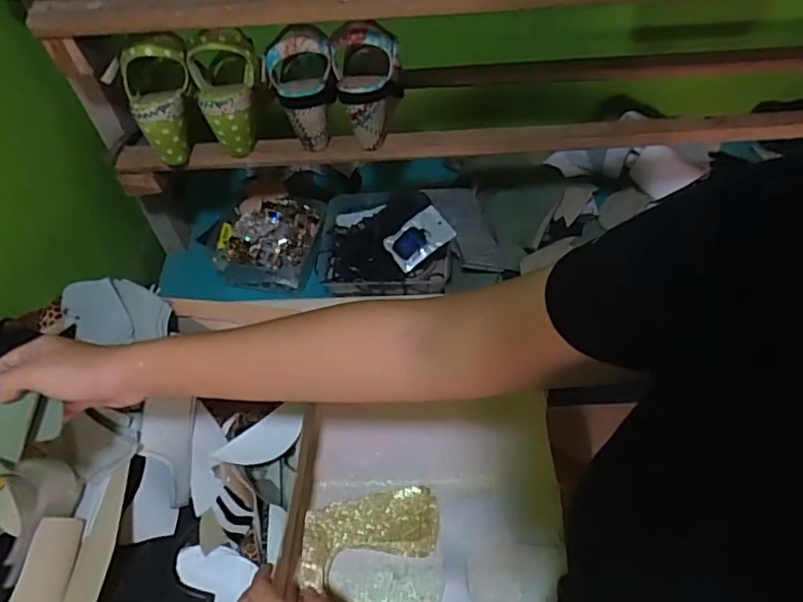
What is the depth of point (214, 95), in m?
0.67
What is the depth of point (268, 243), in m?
0.91
